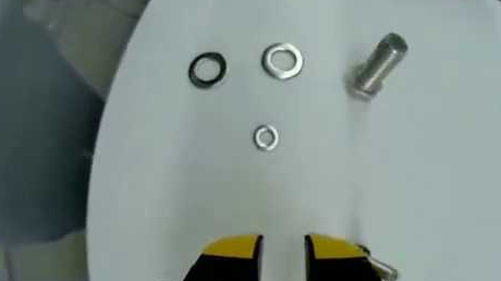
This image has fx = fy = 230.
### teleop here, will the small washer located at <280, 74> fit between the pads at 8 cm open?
yes

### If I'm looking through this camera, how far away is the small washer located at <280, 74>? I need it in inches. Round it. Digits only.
7

